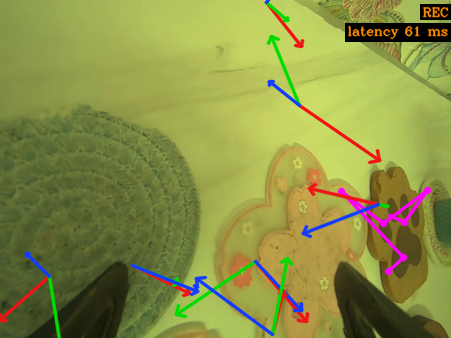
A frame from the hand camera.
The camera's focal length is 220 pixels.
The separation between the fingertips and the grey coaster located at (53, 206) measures 81 mm.
